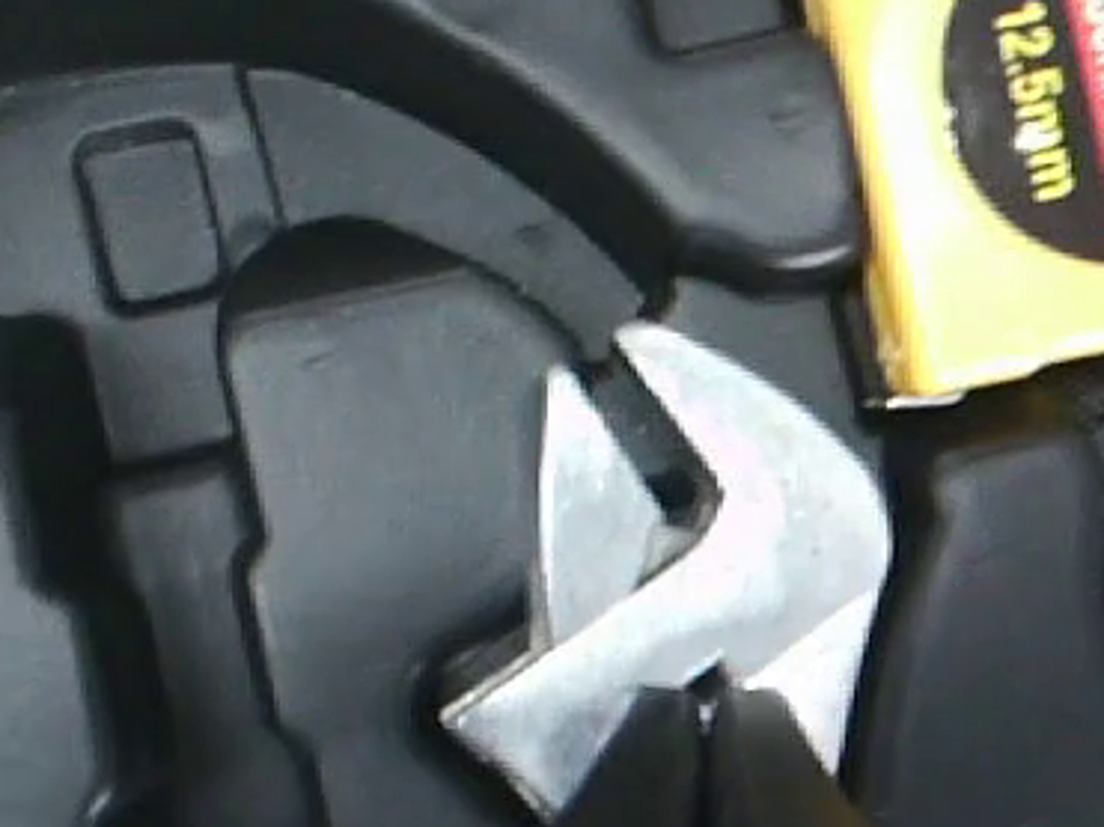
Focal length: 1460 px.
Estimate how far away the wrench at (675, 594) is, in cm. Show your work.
Physical span ≈ 3.2 cm
Endpoints: (539, 551), (862, 655)
Apparent span = sqrt((862 - 539)^2 + (655 - 551)^2) = 339 px
Depth = focal length * physical span / apparent span = 1460 * 3.2 / 339 = 13.8 cm
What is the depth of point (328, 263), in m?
0.15
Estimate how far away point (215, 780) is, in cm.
15.2
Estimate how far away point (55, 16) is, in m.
0.15
